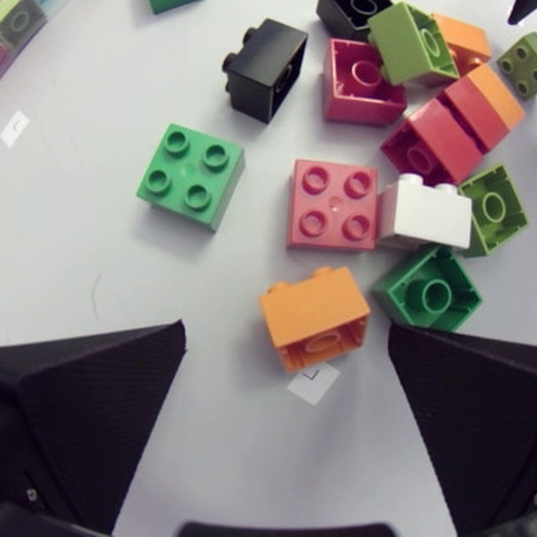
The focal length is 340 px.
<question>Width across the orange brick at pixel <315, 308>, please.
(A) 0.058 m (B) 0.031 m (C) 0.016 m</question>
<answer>(B) 0.031 m</answer>
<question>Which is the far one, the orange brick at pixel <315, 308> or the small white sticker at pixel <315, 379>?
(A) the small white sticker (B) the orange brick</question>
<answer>(A) the small white sticker</answer>
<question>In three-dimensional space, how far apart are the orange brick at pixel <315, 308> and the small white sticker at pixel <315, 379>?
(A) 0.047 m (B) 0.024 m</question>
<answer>(A) 0.047 m</answer>
